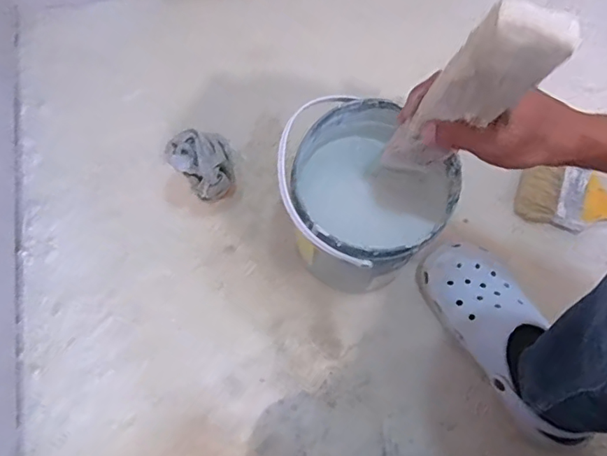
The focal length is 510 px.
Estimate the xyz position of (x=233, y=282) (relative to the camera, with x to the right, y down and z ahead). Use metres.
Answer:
(-0.096, 0.075, 0.691)

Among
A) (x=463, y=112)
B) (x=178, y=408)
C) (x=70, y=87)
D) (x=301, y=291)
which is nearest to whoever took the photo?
(x=463, y=112)

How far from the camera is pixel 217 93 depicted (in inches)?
31.35

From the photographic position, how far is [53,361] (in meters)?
0.64

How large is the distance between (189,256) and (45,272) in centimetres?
19.4

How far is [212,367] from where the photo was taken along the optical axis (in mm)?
642

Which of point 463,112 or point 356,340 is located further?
point 356,340

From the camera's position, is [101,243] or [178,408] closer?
[178,408]

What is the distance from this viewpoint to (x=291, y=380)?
64.8 cm

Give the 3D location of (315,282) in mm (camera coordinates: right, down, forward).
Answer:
(16, 76, 700)

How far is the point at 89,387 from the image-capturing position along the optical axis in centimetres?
63.0

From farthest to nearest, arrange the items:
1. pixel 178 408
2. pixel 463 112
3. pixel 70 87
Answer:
pixel 70 87 > pixel 178 408 > pixel 463 112

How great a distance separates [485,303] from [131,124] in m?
0.57

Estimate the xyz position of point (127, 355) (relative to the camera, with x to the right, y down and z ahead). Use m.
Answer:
(-0.223, 0.162, 0.642)

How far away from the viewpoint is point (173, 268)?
0.69 metres

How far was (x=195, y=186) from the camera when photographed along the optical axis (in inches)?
25.30

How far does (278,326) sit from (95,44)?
536mm

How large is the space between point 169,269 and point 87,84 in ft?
1.10

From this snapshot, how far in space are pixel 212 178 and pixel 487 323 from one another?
1.241 ft

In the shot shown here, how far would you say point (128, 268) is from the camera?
27.25 inches

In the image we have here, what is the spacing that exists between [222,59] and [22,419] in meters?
0.58

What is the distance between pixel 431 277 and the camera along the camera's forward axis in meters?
0.65

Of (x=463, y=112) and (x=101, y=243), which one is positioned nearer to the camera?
(x=463, y=112)
